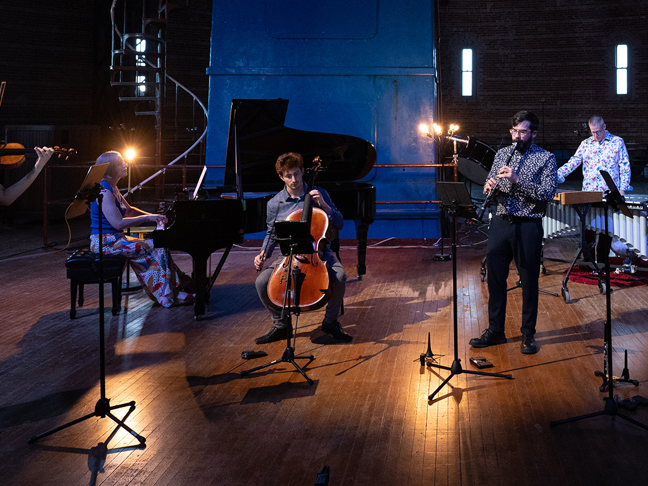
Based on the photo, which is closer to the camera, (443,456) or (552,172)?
(443,456)

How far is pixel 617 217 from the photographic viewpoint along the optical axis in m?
6.45

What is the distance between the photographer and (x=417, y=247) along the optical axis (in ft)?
30.6

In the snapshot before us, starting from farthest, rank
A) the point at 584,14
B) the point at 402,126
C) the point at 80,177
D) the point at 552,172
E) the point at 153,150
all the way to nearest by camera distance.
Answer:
the point at 584,14 > the point at 153,150 > the point at 80,177 > the point at 402,126 > the point at 552,172

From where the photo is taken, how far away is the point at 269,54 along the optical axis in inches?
394

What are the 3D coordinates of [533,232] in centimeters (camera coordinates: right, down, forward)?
(135, -6, 440)

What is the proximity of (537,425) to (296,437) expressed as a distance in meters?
1.18

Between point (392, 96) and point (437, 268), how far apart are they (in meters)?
3.34

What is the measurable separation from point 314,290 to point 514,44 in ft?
52.9

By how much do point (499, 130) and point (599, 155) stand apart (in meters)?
13.0

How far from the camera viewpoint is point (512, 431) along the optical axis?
10.7 feet

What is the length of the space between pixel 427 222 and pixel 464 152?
2607 mm

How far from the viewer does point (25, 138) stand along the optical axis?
11.9m

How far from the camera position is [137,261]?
5851mm

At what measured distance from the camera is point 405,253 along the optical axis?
8.85m

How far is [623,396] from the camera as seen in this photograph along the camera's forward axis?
12.2 ft

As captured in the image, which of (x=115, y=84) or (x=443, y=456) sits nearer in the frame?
(x=443, y=456)

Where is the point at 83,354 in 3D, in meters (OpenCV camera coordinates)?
(-1.63, 0.75, 4.61)

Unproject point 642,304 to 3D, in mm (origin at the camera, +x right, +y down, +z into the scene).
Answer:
(2740, 526, 5861)

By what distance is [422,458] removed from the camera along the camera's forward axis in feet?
9.78

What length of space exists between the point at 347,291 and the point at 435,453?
3520 millimetres

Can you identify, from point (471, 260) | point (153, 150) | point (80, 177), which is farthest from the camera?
point (153, 150)

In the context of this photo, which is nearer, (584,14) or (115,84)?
(115,84)
